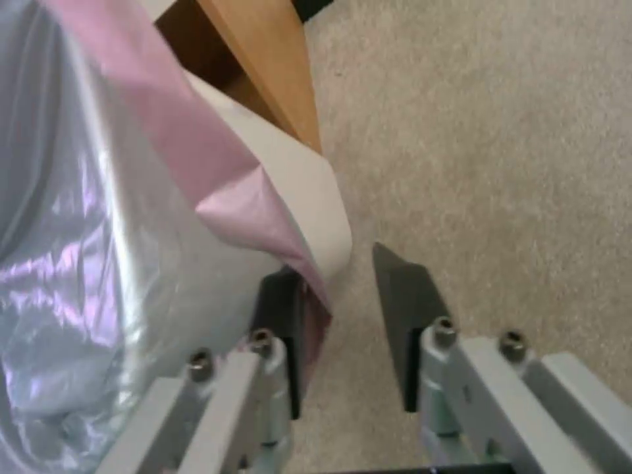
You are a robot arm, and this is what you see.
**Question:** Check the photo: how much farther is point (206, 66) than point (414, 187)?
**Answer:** approximately 23.7 centimetres

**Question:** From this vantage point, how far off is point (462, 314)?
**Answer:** approximately 38.4 centimetres

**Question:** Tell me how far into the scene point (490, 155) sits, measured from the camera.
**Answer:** approximately 43.9 centimetres

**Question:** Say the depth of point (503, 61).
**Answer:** approximately 47.5 centimetres

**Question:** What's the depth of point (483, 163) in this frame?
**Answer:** approximately 43.9 centimetres

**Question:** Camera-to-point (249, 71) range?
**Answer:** approximately 39.6 centimetres

